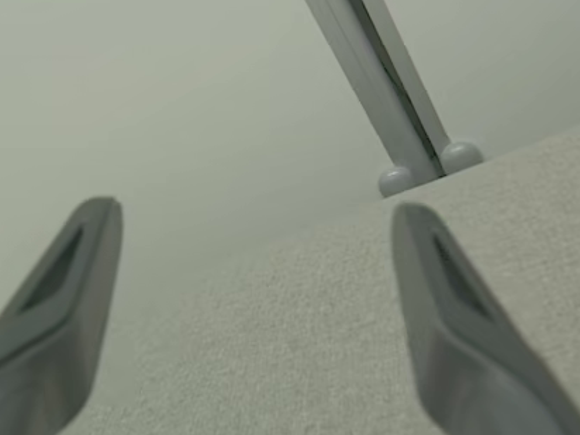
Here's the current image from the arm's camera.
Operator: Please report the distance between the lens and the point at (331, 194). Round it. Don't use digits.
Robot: seventy-six centimetres
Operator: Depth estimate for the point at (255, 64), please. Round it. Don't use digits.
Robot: sixty-nine centimetres
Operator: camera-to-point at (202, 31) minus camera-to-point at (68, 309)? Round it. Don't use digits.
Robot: sixty centimetres
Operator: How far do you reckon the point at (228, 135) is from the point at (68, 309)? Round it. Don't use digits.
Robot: sixty-seven centimetres
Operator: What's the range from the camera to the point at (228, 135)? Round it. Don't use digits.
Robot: seventy-four centimetres
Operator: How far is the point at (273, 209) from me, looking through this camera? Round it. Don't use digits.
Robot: seventy-eight centimetres
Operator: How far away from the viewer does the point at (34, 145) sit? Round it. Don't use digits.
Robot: seventy-eight centimetres
